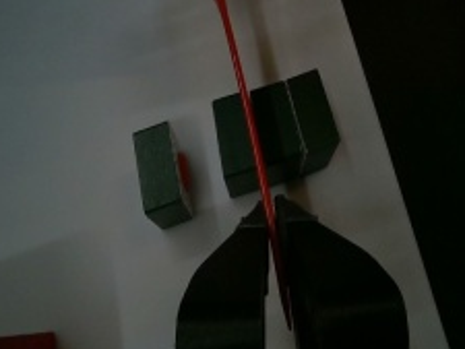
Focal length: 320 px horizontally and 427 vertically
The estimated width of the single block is 2.2 centimeters.
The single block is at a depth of 17.0 centimeters.
